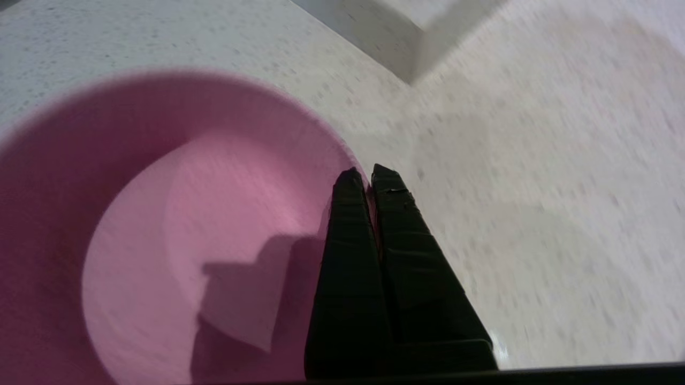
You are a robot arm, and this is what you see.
Say whether the surface at (215, 162) is located less than 0.1 meters from the camera that shot this.
Answer: nope
Say whether the surface at (469, 275) is located less than 0.2 meters from the camera that shot this.
Answer: yep
Say whether the surface at (266, 195) is located less than 0.09 meters from the camera that shot this.
Answer: nope
Say whether the surface at (646, 198) is located less than 0.4 meters from the camera that shot this.
Answer: yep
Say whether the surface at (639, 168) is located less than 0.4 meters from the camera that shot this.
Answer: yep
Say whether the surface at (565, 116) is located less than 0.5 meters from the camera that shot this.
Answer: yep
What is the depth value of the surface at (338, 73)? Measure in meters. Tell me briefly.
Answer: About 0.207 meters from the camera.
